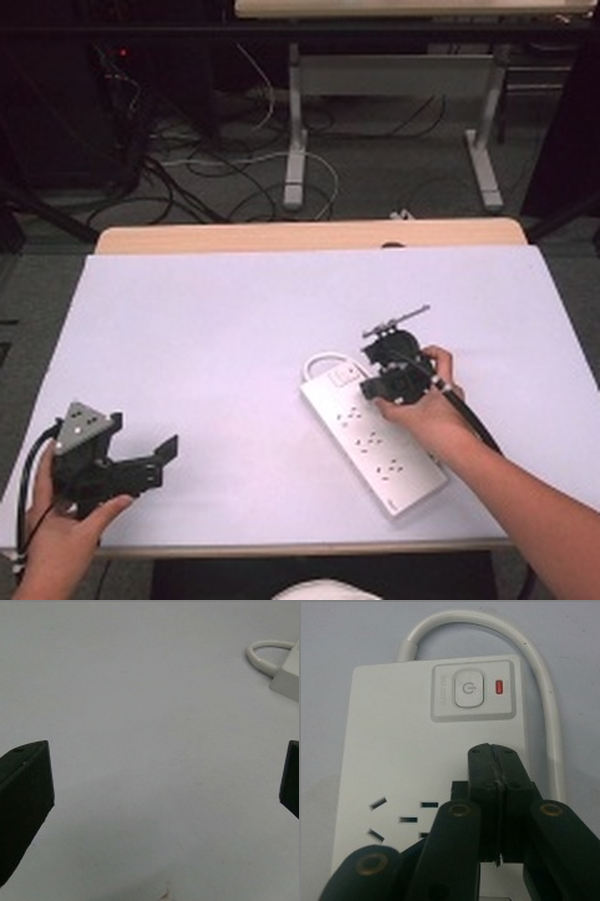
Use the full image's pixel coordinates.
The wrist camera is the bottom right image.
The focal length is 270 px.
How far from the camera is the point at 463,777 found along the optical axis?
116 mm

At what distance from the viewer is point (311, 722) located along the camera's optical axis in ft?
0.555

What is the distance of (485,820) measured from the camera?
0.068m

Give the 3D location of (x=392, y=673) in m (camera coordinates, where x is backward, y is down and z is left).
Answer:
(-0.137, -0.039, 0.029)

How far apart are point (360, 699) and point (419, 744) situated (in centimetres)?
4.1

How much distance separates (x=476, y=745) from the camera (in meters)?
0.118

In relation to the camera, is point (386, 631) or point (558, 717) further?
point (386, 631)

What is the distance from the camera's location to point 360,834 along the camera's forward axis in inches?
4.78

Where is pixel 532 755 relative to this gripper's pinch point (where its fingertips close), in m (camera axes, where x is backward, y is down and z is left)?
(-0.025, -0.004, -0.026)

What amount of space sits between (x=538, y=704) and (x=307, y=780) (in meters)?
0.137

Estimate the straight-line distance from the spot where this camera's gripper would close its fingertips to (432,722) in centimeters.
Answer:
3.4

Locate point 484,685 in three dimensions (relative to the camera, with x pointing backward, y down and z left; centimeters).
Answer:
(-12.3, -3.1, -1.6)

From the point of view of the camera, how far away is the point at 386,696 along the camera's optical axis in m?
0.135

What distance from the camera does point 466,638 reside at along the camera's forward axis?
0.527ft

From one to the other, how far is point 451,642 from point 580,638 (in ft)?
0.242

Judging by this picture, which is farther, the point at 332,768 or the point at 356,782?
the point at 332,768

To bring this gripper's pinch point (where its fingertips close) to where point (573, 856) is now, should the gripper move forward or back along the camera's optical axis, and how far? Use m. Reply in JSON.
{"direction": "back", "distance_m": 0.060}

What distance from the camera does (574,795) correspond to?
0.128 m

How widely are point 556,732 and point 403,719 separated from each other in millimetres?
73

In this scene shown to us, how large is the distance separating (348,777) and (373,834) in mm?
30

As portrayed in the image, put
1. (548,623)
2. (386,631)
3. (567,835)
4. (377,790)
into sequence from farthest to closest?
(386,631), (548,623), (377,790), (567,835)

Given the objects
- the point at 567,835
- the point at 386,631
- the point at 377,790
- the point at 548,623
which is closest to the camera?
the point at 567,835

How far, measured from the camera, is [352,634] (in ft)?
0.586

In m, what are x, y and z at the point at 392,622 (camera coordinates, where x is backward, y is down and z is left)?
(-0.175, -0.082, 0.037)

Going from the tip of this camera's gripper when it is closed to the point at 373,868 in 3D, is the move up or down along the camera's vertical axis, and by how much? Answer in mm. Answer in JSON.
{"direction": "down", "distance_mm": 17}

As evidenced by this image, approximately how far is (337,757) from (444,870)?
0.418 feet

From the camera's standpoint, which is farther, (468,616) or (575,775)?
(468,616)
